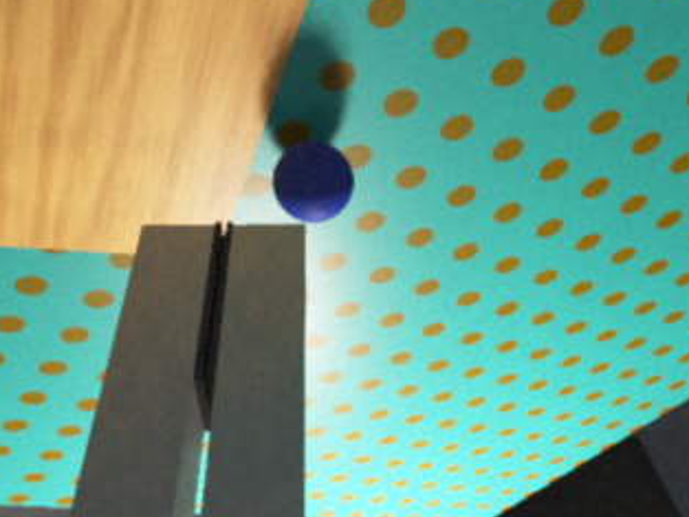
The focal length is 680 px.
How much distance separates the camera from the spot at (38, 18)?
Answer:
25.0 cm
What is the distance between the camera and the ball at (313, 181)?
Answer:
30.9 cm
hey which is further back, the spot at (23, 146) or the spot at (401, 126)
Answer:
the spot at (401, 126)
